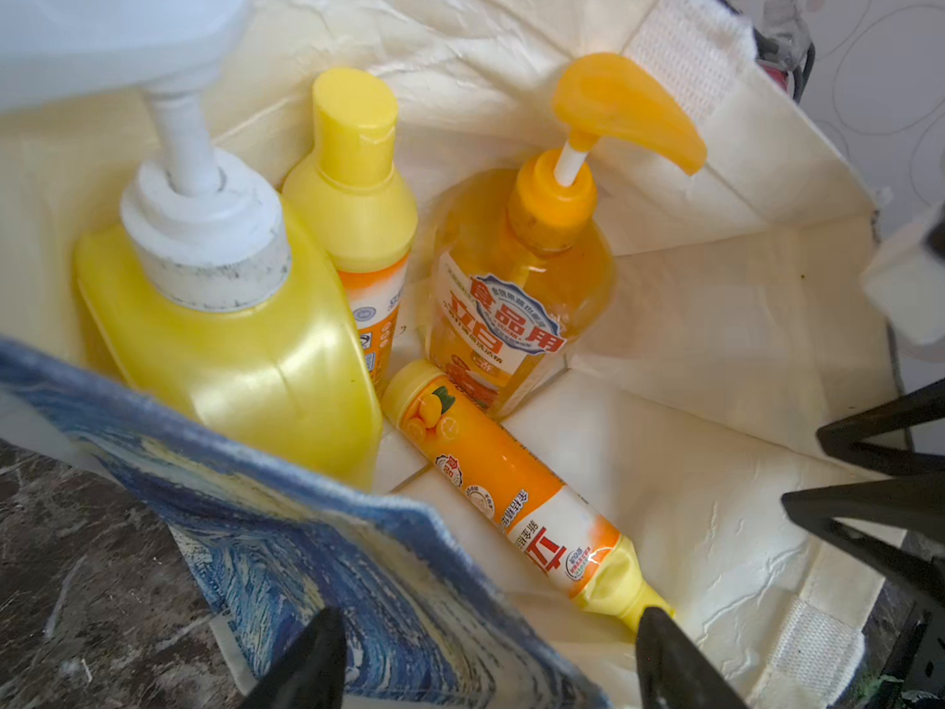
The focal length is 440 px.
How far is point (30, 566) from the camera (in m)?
0.256
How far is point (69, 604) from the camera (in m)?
0.254
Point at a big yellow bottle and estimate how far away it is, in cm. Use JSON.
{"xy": [524, 260], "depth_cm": 21.1}
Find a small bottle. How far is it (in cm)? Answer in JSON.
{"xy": [558, 532], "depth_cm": 27.7}
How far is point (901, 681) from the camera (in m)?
0.393
